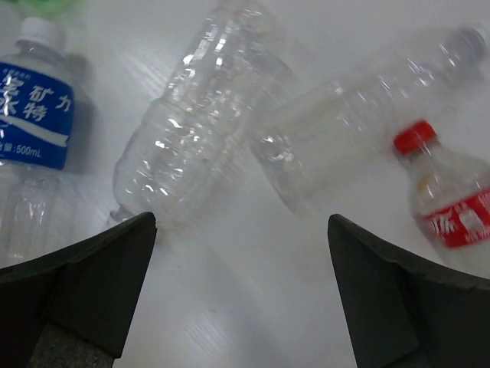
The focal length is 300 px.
With pixel x increasing to the right, is the image centre's x minus the blue label at (x=36, y=101)'s x-coordinate positive or negative?
Answer:
positive
If the blue label at (x=36, y=101) were reflected across the gripper in the camera view, which side of the gripper would it end up on, left or right?
Answer:
right
In a top-to-bottom list of what's in the photo, would the blue label at (x=36, y=101) be placed ahead of the red label at (x=460, y=225)?
Answer:
yes
